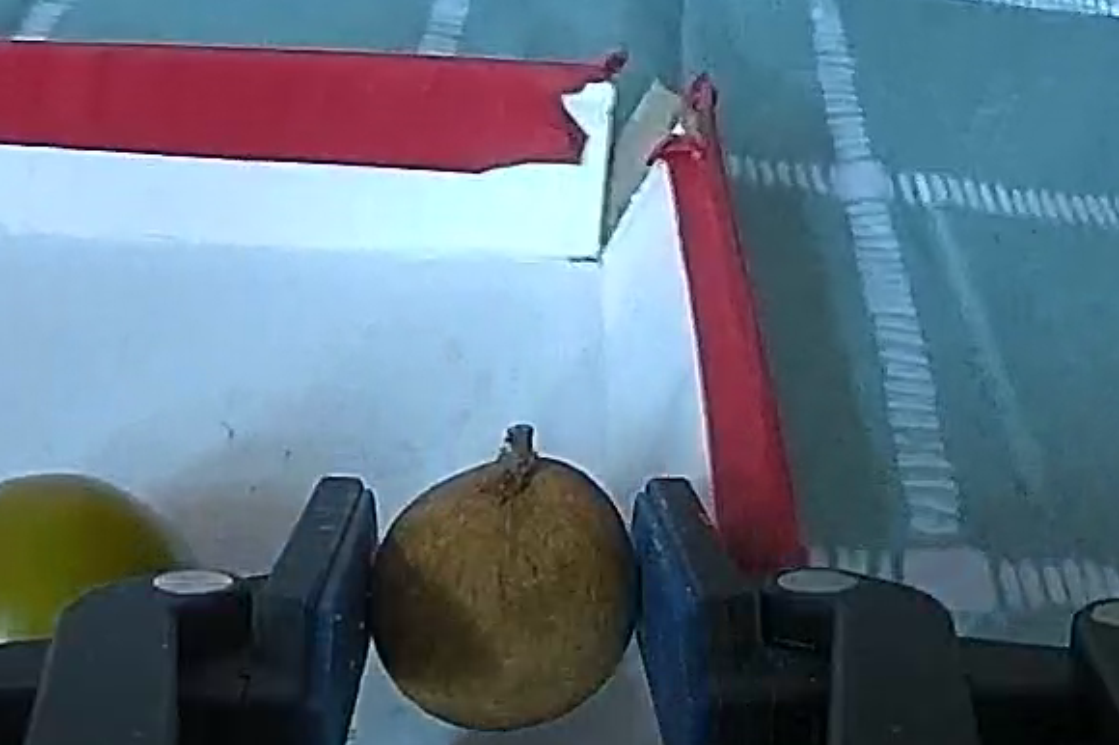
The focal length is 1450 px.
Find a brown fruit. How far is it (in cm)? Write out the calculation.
Position in the image: (498, 605)
Edge pixels: (390, 676), (618, 514)
Span in pixels = √((618 − 390)² + (676 − 514)²) = 280 px
Real span ≈ 2.6 cm
Depth = focal length × real span ÷ span in pixels = 1450 × 2.6 ÷ 280 = 13.5 cm
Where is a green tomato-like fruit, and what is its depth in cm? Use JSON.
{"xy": [16, 552], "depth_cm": 14.1}
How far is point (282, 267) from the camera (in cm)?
23.2
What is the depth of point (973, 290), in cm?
24.9
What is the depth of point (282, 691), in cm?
9.1
